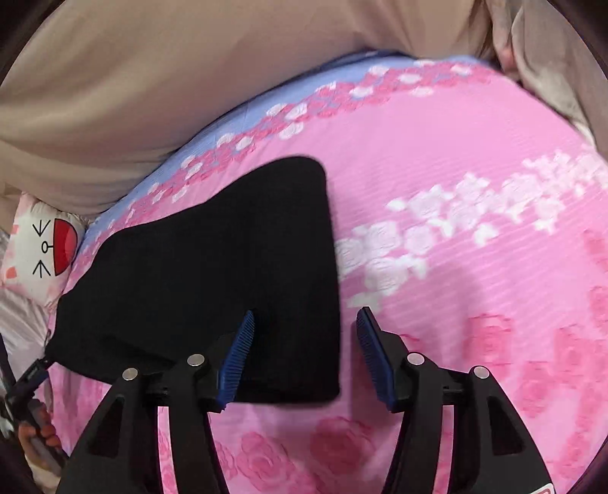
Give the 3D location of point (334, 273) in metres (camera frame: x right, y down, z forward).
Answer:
(0.018, 0.011, 0.140)

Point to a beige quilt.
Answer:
(152, 76)

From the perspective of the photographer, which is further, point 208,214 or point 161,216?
point 161,216

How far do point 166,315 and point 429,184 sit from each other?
0.762 feet

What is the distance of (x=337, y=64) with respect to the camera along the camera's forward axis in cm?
32.6

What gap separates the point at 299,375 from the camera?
0.11 meters

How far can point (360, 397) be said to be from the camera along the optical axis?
10.1 cm

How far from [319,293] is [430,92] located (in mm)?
296

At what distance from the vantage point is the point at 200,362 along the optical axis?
74 mm

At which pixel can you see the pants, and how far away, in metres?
[228,266], 0.167 metres

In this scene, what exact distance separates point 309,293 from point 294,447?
9.1 cm

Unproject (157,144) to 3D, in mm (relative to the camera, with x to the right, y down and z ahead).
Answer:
(-308, -230, 379)

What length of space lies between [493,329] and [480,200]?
0.295 ft

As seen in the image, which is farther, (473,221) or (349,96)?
(349,96)

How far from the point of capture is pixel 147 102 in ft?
0.86

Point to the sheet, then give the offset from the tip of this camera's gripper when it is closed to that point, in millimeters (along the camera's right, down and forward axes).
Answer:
(475, 285), offset (93, -20, -24)

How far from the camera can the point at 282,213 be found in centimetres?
16.7

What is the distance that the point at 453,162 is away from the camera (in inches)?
6.02

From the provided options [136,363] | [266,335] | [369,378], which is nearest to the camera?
[369,378]

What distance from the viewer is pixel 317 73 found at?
13.35 inches

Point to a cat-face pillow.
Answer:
[42,247]
